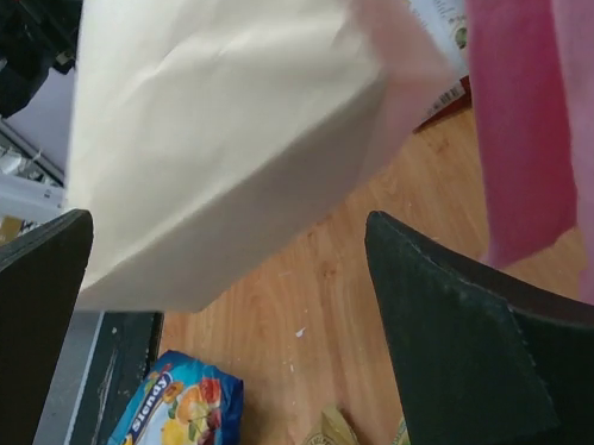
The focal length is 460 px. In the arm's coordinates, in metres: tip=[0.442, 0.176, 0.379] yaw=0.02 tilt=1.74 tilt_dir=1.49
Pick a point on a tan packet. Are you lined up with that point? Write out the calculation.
Tan packet: pixel (333, 433)
Spot straight below the gripper: below the image
Gap right in the image: about -0.103 m
Gap up in the image: about 0.072 m
Image right, in the arm's axes = (cos(yaw), sin(yaw)) = (cos(0.02), sin(0.02)) = (1.000, 0.020)
Image up, in the arm's axes = (-sin(yaw), cos(yaw)) = (-0.020, 1.000)
Move = gap right * image right + gap up * image up = -0.103 * (1.000, 0.020) + 0.072 * (-0.020, 1.000) = (-0.104, 0.070) m
Target = tip + move = (0.442, 0.176) + (-0.104, 0.070) = (0.338, 0.246) m
Distance to move = sqrt((-0.104)^2 + 0.070^2) = 0.125 m
Lined up (within 0.02 m)? 0.125 >= 0.02, so no
